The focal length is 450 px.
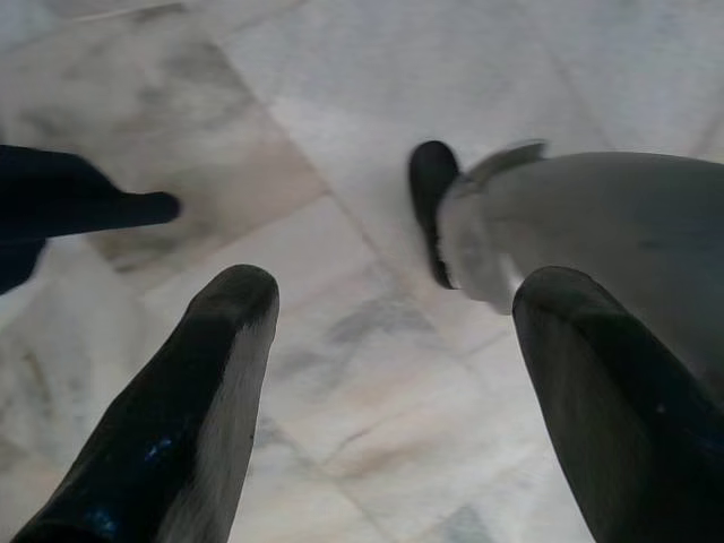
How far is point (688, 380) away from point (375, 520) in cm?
73.6

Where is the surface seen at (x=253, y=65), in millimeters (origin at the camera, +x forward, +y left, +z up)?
(560, 138, 258)

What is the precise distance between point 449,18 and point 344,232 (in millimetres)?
291

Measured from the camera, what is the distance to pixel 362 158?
581 mm

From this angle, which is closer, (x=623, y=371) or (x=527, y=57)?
(x=623, y=371)

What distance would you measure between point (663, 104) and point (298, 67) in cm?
45.9

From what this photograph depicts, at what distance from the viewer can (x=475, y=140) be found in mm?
574

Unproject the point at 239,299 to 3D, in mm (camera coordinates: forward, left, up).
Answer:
(83, 23, -5)

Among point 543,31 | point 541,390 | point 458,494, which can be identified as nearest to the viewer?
point 541,390

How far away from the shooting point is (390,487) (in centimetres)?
68.3

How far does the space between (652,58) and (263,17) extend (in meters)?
0.48

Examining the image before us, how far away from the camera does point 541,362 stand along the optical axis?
0.09 m

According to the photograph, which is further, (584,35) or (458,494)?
(458,494)

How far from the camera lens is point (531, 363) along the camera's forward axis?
3.79 inches

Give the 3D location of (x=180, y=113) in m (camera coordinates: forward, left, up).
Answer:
(0.575, 0.236, 0.203)

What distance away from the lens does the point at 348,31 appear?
0.55 m

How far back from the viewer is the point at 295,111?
0.57m

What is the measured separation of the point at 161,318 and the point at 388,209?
35.2 centimetres

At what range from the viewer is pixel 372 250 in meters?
0.61

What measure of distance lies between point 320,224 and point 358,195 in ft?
0.21

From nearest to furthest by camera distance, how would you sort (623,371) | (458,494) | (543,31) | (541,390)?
(623,371)
(541,390)
(543,31)
(458,494)

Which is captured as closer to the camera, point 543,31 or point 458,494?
point 543,31

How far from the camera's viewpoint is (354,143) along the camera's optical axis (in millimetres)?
577
